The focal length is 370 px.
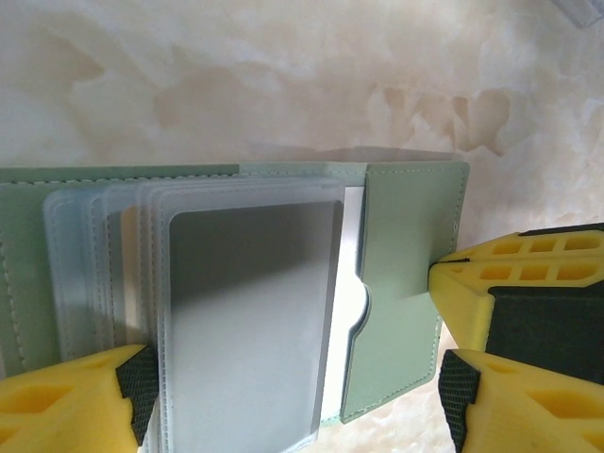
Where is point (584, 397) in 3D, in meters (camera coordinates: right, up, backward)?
(0.053, -0.031, -0.067)

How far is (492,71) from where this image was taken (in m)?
0.151

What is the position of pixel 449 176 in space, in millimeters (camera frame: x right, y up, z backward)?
(62, 22, -150)

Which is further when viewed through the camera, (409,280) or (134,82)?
(409,280)

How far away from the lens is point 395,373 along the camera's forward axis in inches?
6.63

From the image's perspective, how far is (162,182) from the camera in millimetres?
89

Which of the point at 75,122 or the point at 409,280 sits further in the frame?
the point at 409,280

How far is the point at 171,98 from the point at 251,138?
0.078 ft

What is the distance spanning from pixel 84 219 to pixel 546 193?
221 mm

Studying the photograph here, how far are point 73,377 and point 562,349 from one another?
5.03 inches

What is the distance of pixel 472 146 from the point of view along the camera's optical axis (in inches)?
6.17

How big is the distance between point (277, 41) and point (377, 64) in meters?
0.037

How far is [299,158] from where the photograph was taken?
0.114 meters

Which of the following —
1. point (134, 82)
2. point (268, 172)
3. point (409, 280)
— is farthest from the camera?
point (409, 280)

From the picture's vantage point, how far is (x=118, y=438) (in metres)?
0.076

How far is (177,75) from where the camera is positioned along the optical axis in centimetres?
9.0

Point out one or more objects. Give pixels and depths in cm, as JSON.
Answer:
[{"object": "grey card", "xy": [250, 321], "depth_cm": 10.0}]

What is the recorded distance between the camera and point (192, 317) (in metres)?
0.090
